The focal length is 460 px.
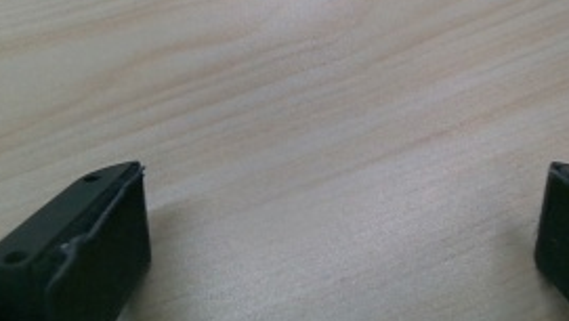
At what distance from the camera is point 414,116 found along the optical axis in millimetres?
118

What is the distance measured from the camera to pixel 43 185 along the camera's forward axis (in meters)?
0.111

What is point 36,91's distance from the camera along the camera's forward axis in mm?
124

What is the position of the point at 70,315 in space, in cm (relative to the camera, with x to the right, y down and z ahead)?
(-2.9, 2.1, 6.3)

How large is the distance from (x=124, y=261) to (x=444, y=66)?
0.314 feet

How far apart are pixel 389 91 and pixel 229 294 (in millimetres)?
66

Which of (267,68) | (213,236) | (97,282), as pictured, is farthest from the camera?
(267,68)

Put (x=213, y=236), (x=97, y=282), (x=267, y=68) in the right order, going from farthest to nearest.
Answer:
1. (x=267, y=68)
2. (x=213, y=236)
3. (x=97, y=282)

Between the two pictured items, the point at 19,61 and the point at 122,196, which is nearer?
the point at 122,196

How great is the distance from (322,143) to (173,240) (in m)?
0.043

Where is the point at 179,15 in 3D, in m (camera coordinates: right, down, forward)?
(-0.031, -0.043, 0.135)

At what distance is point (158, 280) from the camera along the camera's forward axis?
0.101 m

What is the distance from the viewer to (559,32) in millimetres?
130

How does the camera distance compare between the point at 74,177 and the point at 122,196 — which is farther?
the point at 74,177

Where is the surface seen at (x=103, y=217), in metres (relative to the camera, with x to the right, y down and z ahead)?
(-0.029, 0.009, 0.073)

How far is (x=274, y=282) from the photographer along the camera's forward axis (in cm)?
10.0

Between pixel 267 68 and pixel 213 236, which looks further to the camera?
pixel 267 68

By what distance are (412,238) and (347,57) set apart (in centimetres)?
5.4

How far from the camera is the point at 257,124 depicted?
0.118 meters

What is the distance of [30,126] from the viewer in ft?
0.390

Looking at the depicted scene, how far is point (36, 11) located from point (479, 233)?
138 millimetres

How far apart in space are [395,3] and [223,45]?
0.053 m

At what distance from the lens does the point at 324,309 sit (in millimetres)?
97
